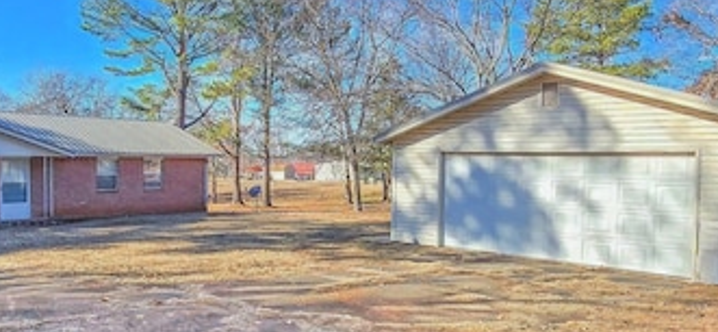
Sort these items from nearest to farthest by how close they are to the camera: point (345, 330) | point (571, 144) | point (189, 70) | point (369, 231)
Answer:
point (345, 330) → point (571, 144) → point (369, 231) → point (189, 70)

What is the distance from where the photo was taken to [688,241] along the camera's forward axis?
9.60 m

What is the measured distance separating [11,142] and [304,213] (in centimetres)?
956

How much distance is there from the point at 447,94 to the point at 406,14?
293 cm

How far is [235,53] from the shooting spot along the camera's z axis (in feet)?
80.1

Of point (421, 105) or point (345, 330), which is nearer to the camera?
point (345, 330)

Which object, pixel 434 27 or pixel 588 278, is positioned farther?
pixel 434 27

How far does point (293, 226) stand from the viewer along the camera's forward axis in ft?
56.5

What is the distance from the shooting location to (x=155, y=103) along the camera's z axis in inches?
1054

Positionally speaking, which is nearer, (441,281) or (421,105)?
(441,281)

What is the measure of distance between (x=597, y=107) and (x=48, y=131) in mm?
15298

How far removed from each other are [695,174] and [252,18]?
1775 centimetres

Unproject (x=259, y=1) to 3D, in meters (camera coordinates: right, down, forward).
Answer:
(-3.69, -6.01, 23.72)

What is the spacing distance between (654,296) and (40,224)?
583 inches

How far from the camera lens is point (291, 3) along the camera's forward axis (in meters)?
23.7

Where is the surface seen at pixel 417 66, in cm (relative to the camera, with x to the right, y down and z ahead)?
(193, -336, 2230)

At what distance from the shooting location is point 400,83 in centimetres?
2260

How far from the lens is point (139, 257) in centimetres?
1102

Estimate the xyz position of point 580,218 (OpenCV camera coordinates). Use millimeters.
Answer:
(3564, 855, 10770)

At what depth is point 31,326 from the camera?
19.9ft

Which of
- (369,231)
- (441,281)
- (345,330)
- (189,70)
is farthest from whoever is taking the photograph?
(189,70)

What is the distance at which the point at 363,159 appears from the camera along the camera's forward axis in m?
27.1

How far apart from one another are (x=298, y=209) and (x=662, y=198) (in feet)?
53.8
